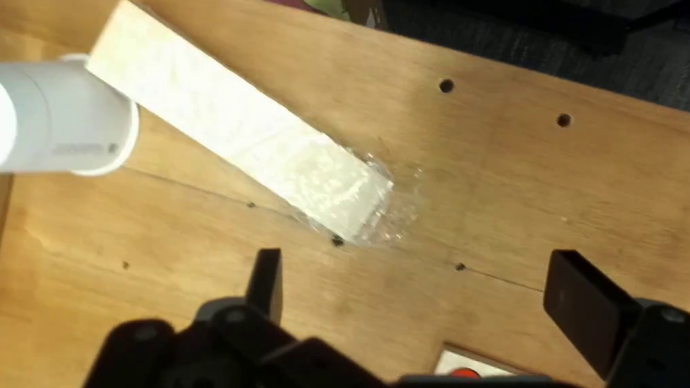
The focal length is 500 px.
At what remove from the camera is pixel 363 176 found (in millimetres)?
333

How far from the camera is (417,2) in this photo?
1174 millimetres

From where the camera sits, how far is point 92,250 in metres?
0.384

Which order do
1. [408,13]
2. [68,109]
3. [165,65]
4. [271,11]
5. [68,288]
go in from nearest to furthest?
[68,109] → [165,65] → [271,11] → [68,288] → [408,13]

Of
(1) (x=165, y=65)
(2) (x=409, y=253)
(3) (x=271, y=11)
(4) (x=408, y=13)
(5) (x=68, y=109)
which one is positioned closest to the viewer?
(5) (x=68, y=109)

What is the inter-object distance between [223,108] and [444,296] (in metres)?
0.206

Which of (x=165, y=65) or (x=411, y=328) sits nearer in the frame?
(x=165, y=65)

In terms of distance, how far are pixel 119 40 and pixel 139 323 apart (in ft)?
0.867

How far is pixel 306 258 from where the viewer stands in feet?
1.216

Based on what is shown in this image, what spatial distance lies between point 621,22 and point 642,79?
14.4 centimetres

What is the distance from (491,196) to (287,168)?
142 millimetres

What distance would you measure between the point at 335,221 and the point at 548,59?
1012 millimetres

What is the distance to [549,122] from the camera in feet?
1.103

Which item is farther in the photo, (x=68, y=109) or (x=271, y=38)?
(x=271, y=38)

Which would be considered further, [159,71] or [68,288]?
[68,288]

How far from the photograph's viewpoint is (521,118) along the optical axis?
0.338 meters

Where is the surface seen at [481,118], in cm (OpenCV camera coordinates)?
(9.2, -5.1, 34.0)

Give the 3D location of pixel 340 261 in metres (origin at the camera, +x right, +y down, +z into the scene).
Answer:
(-0.004, 0.050, 0.369)

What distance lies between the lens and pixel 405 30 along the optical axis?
1192 mm

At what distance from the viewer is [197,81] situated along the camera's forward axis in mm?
320

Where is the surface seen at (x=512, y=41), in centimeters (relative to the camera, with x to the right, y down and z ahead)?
(38.5, -35.3, 117.2)

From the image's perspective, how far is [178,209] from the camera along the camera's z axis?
0.372 meters

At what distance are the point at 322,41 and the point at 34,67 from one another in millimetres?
179
